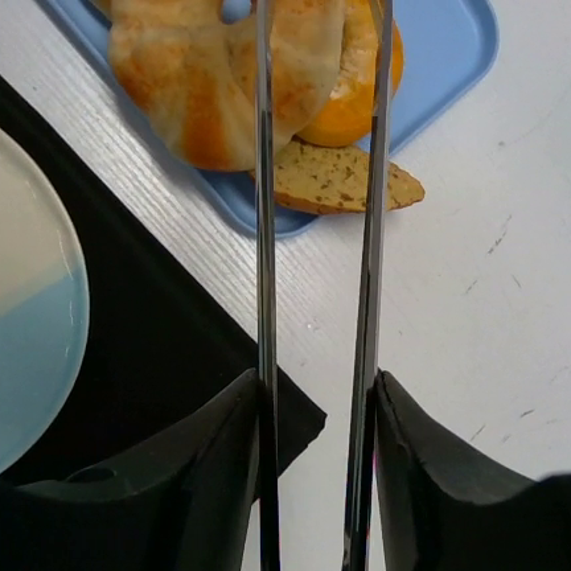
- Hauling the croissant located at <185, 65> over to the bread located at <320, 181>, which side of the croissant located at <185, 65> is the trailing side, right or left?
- Left.
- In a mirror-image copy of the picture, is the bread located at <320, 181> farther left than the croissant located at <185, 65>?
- Yes.
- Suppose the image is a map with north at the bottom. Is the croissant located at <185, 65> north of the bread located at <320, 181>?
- No.
